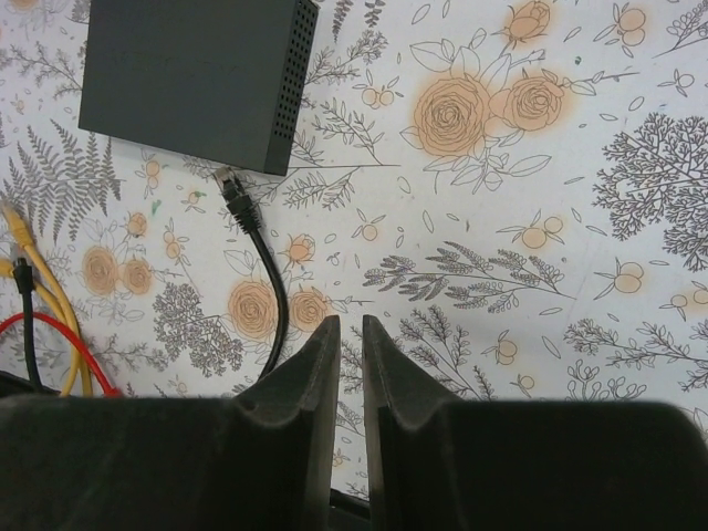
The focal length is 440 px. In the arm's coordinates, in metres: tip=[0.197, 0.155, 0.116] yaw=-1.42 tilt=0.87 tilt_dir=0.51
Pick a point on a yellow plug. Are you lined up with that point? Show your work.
Yellow plug: at (18, 227)
Where the gripper would land, going straight down: (424, 291)
Gap right in the image ≈ -0.349 m
Gap up in the image ≈ 0.039 m
Image right, in the arm's axes = (cos(yaw), sin(yaw)) = (cos(-1.42), sin(-1.42)) = (0.150, -0.989)
Image up, in the arm's axes = (-sin(yaw), cos(yaw)) = (0.989, 0.150)
Move = gap right × image right + gap up × image up = -0.349 × (0.150, -0.989) + 0.039 × (0.989, 0.150) = (-0.014, 0.351) m
New position = tip + move = (0.197, 0.155) + (-0.014, 0.351) = (0.183, 0.506) m
Length of the move = √((-0.014)² + 0.351²) = 0.351 m
Lined up (within 0.02 m)? 0.351 ≥ 0.02, so no
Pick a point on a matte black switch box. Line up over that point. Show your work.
Matte black switch box: at (197, 77)
Where the gripper would land, going straight down: (424, 291)
Gap right in the image ≈ -0.132 m
Gap up in the image ≈ 0.125 m
Image right, in the arm's axes = (cos(yaw), sin(yaw)) = (cos(-1.42), sin(-1.42)) = (0.150, -0.989)
Image up, in the arm's axes = (-sin(yaw), cos(yaw)) = (0.989, 0.150)
Move = gap right × image right + gap up × image up = -0.132 × (0.150, -0.989) + 0.125 × (0.989, 0.150) = (0.104, 0.149) m
New position = tip + move = (0.197, 0.155) + (0.104, 0.149) = (0.301, 0.304) m
Length of the move = √(0.104² + 0.149²) = 0.182 m
Lined up to begin with (within 0.02 m)? 0.182 ≥ 0.02, so no
